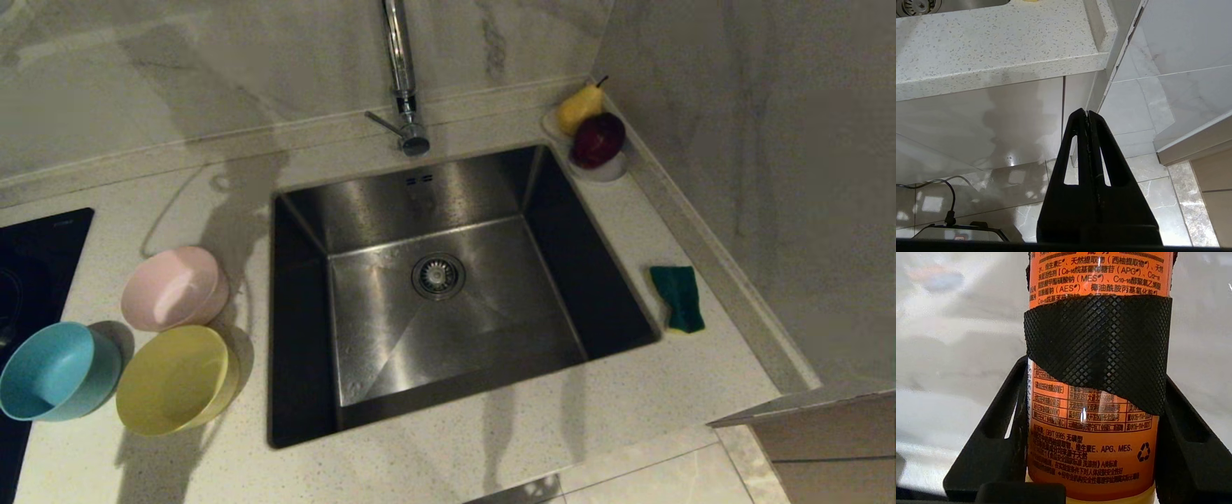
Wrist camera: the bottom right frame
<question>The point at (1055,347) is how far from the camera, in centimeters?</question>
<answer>8.4 cm</answer>
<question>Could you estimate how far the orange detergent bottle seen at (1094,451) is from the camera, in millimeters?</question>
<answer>85 mm</answer>
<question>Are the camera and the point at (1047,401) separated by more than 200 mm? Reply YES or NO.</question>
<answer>NO</answer>
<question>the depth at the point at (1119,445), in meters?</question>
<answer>0.085 m</answer>
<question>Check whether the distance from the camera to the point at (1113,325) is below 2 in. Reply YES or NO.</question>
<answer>NO</answer>
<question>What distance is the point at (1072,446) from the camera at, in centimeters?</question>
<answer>8.6 cm</answer>
